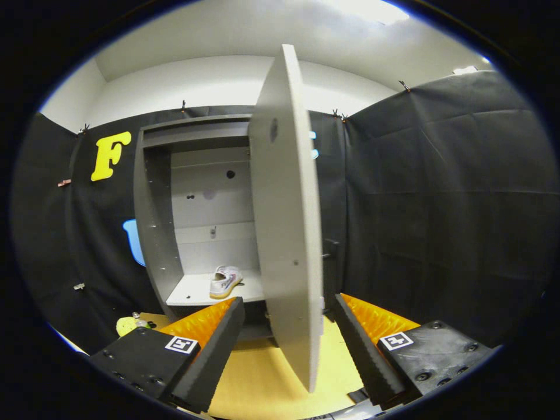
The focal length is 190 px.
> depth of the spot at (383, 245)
99.9 centimetres
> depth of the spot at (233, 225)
78.4 centimetres
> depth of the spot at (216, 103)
104.8 centimetres
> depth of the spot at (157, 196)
57.9 centimetres
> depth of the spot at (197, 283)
64.4 centimetres
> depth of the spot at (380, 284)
99.6 centimetres
